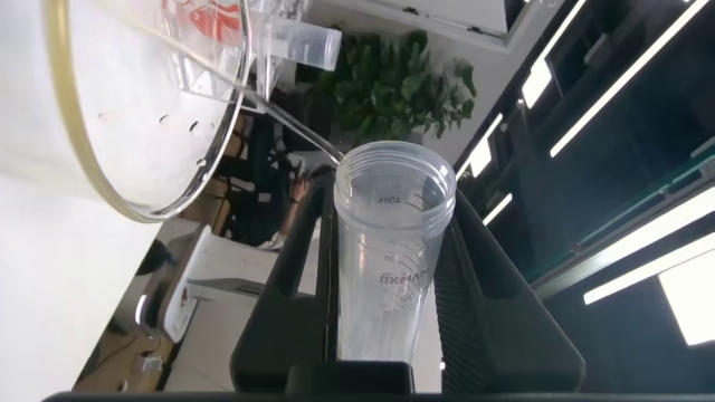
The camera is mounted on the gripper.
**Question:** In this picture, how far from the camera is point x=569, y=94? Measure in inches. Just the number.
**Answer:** 164.6

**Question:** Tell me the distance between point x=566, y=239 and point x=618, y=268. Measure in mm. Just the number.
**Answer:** 878

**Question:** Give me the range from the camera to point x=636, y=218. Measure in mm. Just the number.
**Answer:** 2799

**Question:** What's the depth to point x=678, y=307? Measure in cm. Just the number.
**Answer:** 234.9

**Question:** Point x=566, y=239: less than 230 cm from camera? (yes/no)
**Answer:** No

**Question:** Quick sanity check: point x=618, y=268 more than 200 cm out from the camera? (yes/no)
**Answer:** Yes

